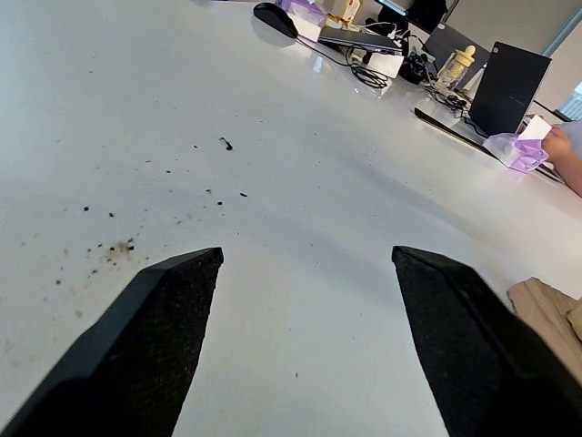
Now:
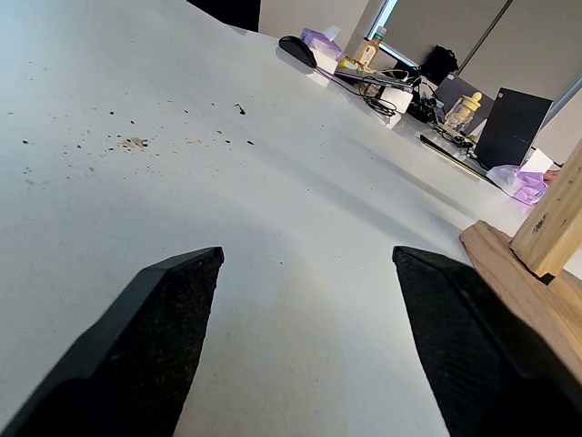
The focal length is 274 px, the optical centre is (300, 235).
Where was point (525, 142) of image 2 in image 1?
[522, 104]
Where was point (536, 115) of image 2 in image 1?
[534, 72]
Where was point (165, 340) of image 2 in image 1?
on the gripper
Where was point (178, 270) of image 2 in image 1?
on the gripper
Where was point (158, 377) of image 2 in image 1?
on the gripper
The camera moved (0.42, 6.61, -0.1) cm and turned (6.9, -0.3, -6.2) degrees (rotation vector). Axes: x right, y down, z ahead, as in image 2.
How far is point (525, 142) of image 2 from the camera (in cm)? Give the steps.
Match in image 1: (522, 104)
Lens distortion: small
With the camera's turn undone = (522, 104) rotated by (-6.9, 0.3, 6.2) degrees = (525, 165)
Disparity in y = 165 - 142 = 23 px
Pixels from centre = 165 - 235 = -70 px
Depth = (focal length · move down - pixels from centre · move ahead) / disparity = (274 · 6.61 - (-70) · (-0.1)) / 23 = (1811.14 - 7) / 23 = 1804.14 / 23 = 78.4 cm
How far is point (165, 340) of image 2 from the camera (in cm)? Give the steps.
Match in image 1: it moves with the camera, so can't triangulate
Depth by eye ≈ 6.4 cm
